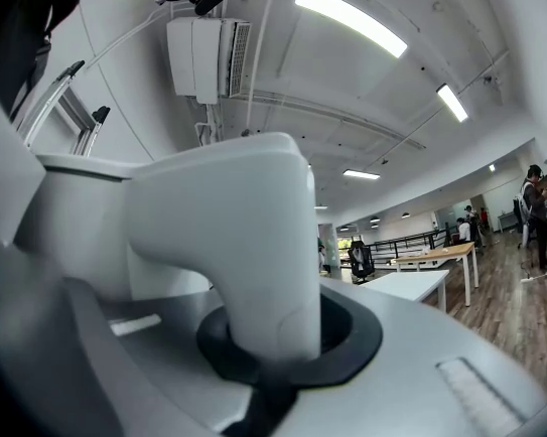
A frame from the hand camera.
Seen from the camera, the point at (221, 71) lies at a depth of 111cm.
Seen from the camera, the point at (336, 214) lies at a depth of 644cm.
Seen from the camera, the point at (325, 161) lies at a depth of 400cm.
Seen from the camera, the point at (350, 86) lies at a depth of 157cm.
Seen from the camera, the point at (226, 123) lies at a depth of 257cm.
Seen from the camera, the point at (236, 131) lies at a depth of 280cm.
